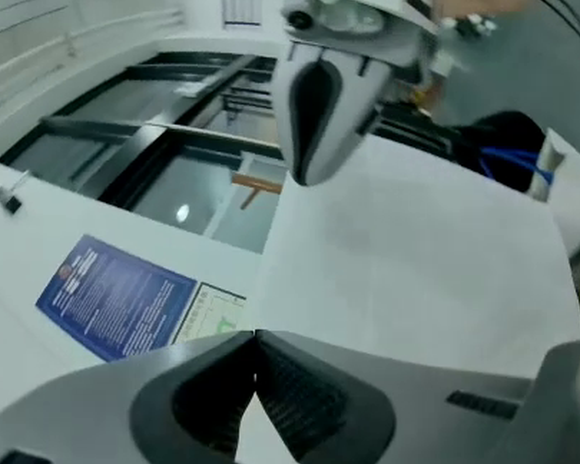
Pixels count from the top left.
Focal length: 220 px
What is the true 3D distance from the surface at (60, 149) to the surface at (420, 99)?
430 cm.
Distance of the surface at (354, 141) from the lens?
14 cm.
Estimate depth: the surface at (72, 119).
128 cm.
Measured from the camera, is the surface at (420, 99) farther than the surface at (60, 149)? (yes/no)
Yes.
